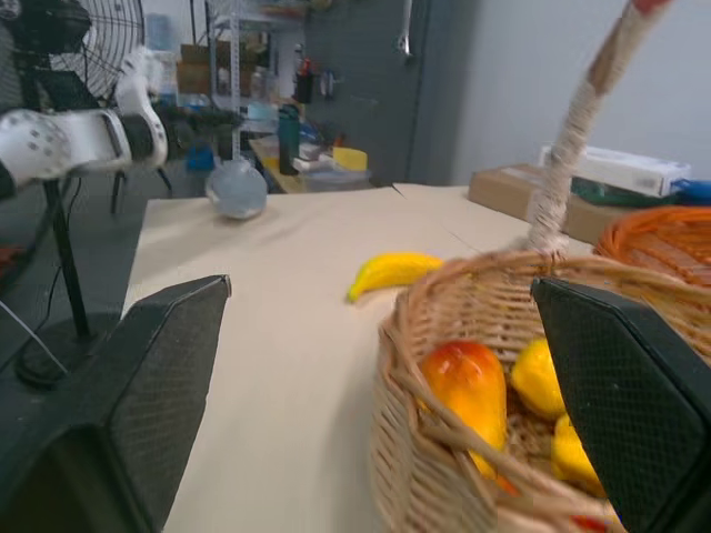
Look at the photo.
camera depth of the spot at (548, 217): 272 mm
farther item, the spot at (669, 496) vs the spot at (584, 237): the spot at (584, 237)
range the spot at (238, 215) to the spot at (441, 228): 281 mm
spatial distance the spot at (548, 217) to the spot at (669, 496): 235 mm
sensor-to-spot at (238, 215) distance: 571 mm
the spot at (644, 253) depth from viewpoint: 463 mm
